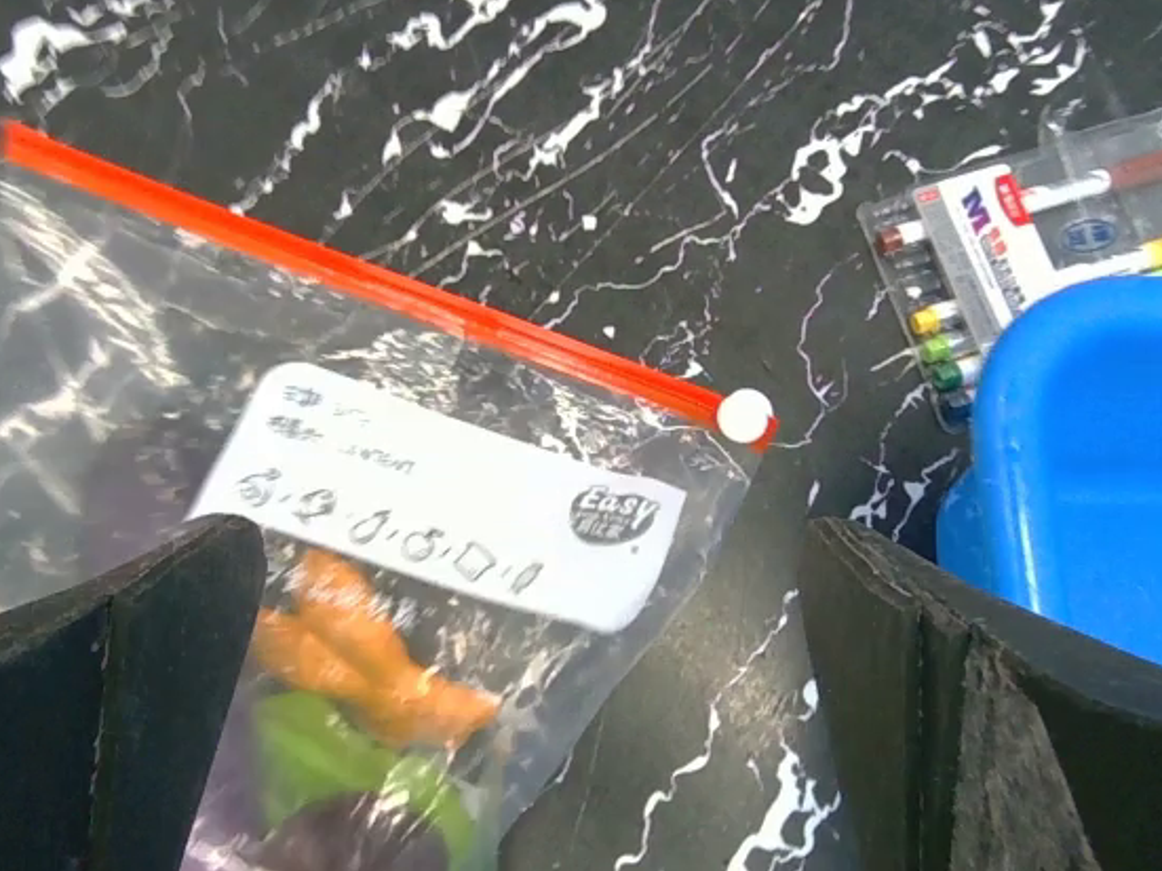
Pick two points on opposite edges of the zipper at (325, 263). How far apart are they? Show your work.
Physical size ≈ 32.4 cm
Opposite edges: (3, 138), (715, 414)
Size in pixels = √((715 - 3)² + (414 - 138)²) = 764 px
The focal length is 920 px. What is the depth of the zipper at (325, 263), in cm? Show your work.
Distance from the camera = focal length × physical size / size in pixels = 920 × 32.4 / 764 = 39.0 cm
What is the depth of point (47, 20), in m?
0.403
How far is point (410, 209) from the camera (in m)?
0.380
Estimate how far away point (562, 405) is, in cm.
35.8
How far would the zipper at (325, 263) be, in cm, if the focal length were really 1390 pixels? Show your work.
Distance from the camera = focal length × physical size / size in pixels = 1390 × 32.4 / 764 = 58.9 cm
